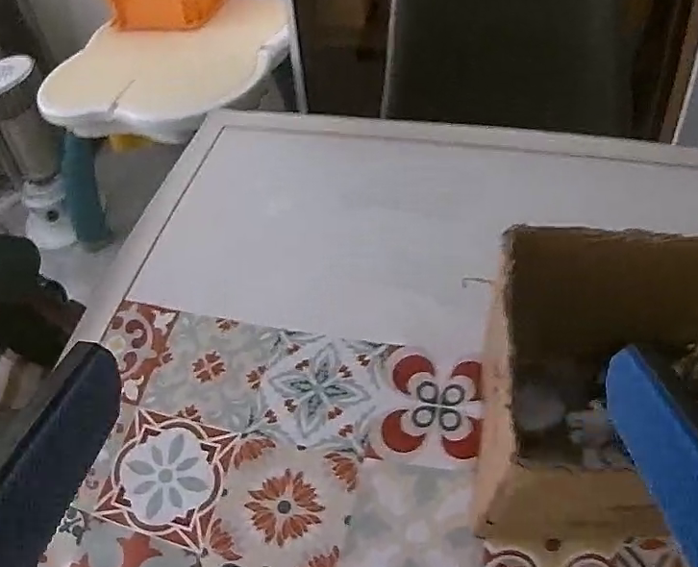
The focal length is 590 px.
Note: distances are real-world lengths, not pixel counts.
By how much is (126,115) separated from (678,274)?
1.134 metres

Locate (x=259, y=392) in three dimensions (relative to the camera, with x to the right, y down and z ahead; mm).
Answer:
(-70, 87, 457)

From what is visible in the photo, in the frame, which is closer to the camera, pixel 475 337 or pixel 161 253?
pixel 475 337

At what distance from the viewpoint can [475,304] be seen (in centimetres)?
49.5

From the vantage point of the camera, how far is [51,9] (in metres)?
1.658

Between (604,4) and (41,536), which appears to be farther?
(604,4)

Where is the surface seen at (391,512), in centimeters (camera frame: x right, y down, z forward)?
(2.8, 16.0, 38.8)

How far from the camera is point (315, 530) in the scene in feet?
1.256

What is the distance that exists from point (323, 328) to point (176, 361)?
0.127m

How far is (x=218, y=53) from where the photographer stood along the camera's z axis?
1289 mm

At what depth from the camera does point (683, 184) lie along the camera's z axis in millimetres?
560

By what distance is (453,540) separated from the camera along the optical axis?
37.0cm

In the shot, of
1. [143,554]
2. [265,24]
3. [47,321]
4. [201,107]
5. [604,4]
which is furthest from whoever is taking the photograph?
[265,24]

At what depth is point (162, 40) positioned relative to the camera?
1363 millimetres

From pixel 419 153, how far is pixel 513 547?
41.6 cm

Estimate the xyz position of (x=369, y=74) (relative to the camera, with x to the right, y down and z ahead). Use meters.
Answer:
(0.047, -0.480, 1.302)

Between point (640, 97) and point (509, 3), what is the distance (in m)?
0.583

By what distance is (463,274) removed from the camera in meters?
0.515

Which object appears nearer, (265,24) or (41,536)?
(41,536)

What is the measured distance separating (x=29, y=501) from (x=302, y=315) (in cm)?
42.2

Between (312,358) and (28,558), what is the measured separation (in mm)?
399

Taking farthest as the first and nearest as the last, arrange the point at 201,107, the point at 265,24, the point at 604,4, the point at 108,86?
1. the point at 265,24
2. the point at 108,86
3. the point at 201,107
4. the point at 604,4

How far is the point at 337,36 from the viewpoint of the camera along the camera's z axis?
125.2 centimetres
